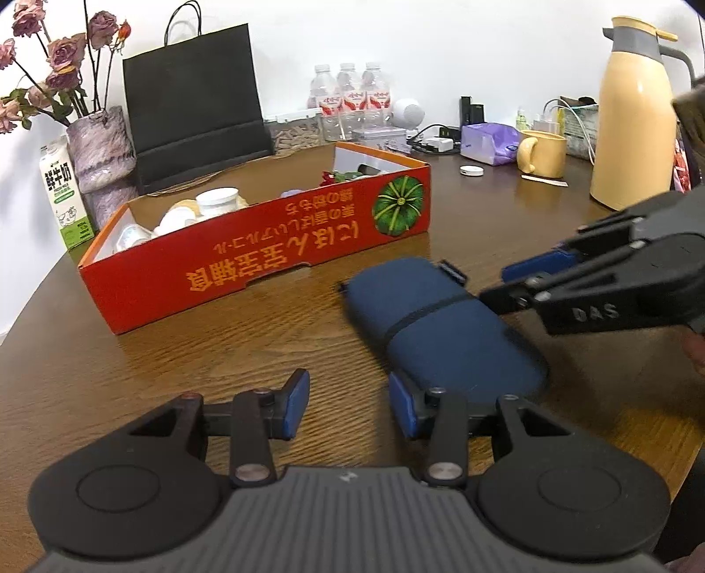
Q: Which of these is closer to the viewer: pixel (475, 308) or pixel (273, 542)?
A: Pixel (273, 542).
Q: Compute the norm of the vector from pixel (427, 66) to pixel (151, 51).
A: Roughly 66.3 cm in a straight line.
Q: Work out how far pixel (416, 429) is from the camera's viewpoint.
A: Roughly 9.5 cm from the viewpoint.
Q: Pixel (559, 328) or pixel (333, 166), farther from camera?
A: Pixel (333, 166) is further away.
